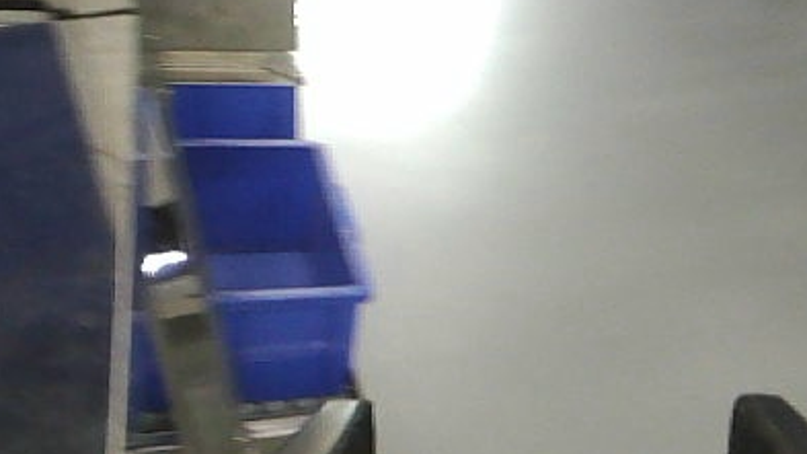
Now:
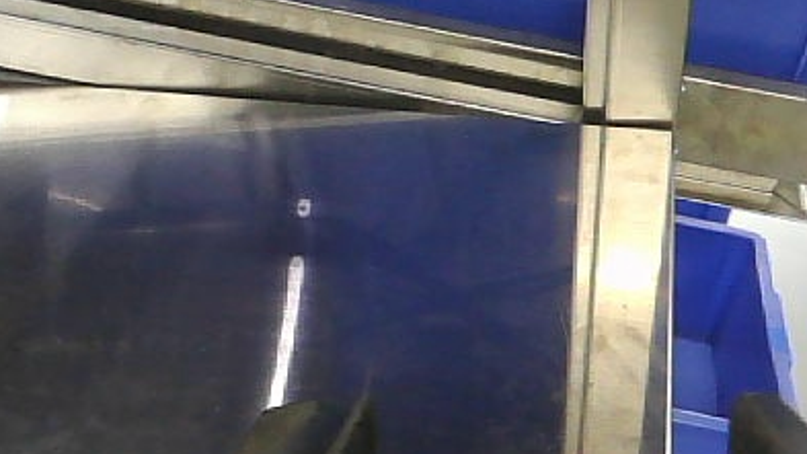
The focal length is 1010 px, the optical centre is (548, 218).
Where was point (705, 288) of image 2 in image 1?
[286, 207]
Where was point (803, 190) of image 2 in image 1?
[286, 59]
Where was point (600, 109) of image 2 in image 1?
[66, 8]
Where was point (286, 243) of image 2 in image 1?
out of view
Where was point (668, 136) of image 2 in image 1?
[134, 19]
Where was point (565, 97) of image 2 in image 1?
[32, 11]
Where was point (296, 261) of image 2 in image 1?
out of view
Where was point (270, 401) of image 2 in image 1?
out of view
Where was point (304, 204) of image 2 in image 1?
out of view
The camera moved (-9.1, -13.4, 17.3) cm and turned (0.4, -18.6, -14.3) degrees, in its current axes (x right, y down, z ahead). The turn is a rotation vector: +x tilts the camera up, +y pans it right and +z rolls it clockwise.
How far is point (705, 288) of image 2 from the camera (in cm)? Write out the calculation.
Same point in image 1: (286, 207)
Lens distortion: small
Corrected for the turn = (286, 207) rotated by (-0.4, 18.6, 14.3) degrees = (626, 192)
Parallax in y = 192 - 288 = -96 px
Pixels from centre = 192 - 218 = -26 px
Depth = (focal length · move down - pixels from centre · move ahead) / parallax = (1010 · (-13.4) - (-26) · 17.3) / (-96) = (-13534 - (-449.8)) / (-96) = -13084.2 / (-96) = 136.3 cm
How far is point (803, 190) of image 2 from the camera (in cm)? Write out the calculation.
Same point in image 1: (286, 59)
Lens distortion: small
Corrected for the turn = (286, 59) rotated by (-0.4, 18.6, 14.3) degrees = (662, 52)
Parallax in x = 662 - 803 = -141 px
Pixels from centre = 662 - 548 = 114 px
Depth = (focal length · move right - pixels from centre · move ahead) / parallax = (1010 · (-9.1) - 114 · 17.3) / (-141) = (-9191 - 1972.2) / (-141) = -11163.2 / (-141) = 79.2 cm
